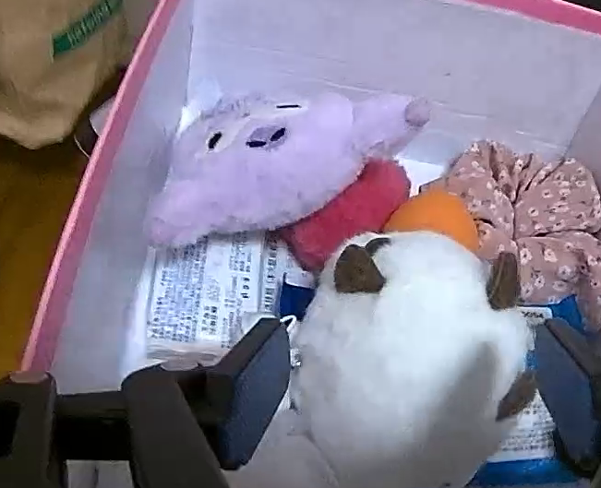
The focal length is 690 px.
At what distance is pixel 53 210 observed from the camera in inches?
44.59

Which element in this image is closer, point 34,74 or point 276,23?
point 276,23

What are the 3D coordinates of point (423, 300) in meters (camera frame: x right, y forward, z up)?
(0.035, 0.194, -0.016)

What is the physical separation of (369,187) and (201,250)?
2.88 inches

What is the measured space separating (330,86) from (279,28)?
0.128 feet

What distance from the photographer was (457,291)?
7.69 inches

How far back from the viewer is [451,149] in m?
0.341

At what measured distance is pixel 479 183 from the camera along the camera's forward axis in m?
0.300

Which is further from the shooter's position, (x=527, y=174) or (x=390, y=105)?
(x=527, y=174)

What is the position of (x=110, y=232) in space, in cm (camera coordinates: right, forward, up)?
(-5.7, 20.0, 0.3)

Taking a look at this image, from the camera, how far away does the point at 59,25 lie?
0.915 m

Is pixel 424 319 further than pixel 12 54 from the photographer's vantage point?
No

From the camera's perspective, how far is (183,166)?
0.256 meters

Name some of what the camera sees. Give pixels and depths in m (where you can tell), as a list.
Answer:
- purple plush (270, 167): 0.244 m
- orange ball (436, 215)

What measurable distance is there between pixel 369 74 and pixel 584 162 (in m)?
0.114

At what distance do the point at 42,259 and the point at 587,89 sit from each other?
3.131 feet

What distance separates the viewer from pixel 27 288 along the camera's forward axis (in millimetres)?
1034

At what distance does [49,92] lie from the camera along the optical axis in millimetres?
956
